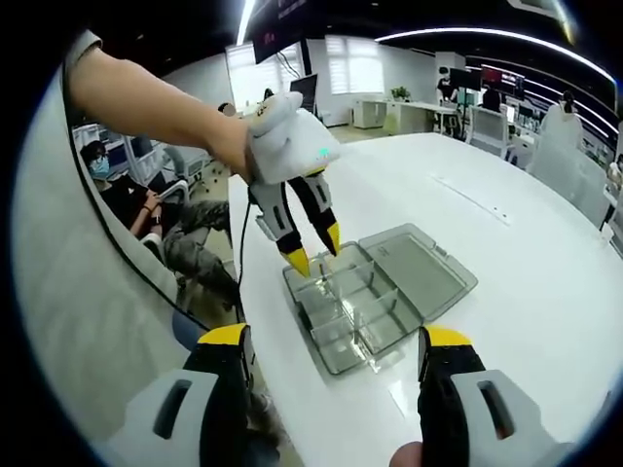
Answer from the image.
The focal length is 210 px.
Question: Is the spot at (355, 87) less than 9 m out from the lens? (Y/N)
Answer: Y

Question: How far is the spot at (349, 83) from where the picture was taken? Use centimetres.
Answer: 388 cm

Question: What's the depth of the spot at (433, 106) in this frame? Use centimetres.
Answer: 313 cm

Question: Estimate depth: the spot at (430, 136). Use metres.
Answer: 0.97 m

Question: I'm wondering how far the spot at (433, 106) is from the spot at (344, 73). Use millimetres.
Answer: 2204 mm

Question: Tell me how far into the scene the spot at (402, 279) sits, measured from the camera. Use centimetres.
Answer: 28 cm

